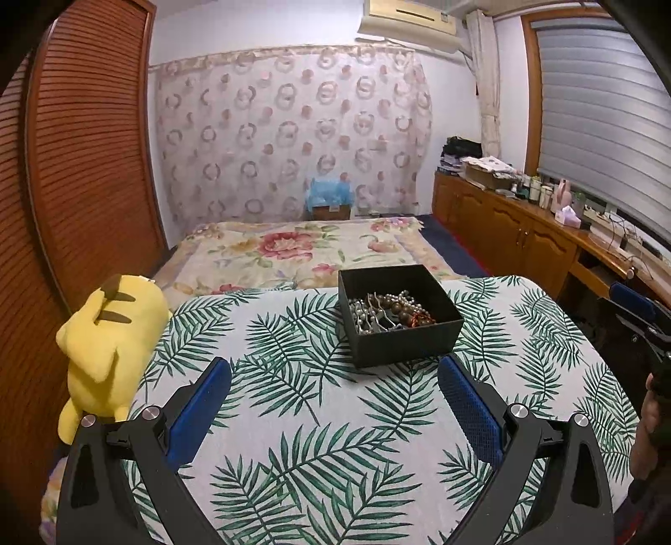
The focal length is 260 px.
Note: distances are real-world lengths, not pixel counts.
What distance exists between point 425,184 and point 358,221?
44.64 inches

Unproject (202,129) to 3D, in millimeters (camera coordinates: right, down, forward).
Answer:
(-1048, -1231, 1572)

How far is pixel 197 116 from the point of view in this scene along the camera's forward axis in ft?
4.928

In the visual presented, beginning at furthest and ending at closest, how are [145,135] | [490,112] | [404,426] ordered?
[490,112]
[145,135]
[404,426]

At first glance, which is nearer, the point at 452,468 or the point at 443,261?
the point at 452,468

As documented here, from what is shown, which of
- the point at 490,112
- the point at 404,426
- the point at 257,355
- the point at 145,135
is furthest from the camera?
the point at 490,112

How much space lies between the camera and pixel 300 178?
1973 mm

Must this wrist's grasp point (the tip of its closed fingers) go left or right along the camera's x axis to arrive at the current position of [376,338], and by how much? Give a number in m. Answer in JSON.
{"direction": "right", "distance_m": 0.042}

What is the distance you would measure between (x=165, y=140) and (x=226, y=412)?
225.3 cm

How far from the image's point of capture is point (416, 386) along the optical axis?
0.260m

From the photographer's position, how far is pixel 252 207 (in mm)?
2016

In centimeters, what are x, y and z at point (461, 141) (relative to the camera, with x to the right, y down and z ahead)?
(106.8, -121.9, 175.1)

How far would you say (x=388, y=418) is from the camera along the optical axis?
22.9 centimetres

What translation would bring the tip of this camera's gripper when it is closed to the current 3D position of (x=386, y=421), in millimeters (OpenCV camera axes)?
(50, 100, 96)

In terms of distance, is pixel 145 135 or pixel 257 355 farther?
pixel 145 135

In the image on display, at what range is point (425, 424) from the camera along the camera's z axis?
220mm

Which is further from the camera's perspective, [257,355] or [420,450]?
[257,355]

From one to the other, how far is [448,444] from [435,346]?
11.7 centimetres

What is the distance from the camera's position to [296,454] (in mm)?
198

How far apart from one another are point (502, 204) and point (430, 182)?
35.58 inches

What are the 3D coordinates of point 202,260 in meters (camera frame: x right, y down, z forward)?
(-0.582, -0.111, 1.022)

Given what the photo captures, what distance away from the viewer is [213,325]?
341mm

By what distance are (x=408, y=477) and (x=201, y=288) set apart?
901 millimetres

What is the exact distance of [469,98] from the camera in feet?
5.487

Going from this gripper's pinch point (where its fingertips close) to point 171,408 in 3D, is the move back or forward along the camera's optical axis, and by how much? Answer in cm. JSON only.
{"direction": "back", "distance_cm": 6.4}

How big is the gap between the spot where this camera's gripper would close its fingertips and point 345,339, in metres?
0.196

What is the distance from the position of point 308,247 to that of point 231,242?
0.396 m
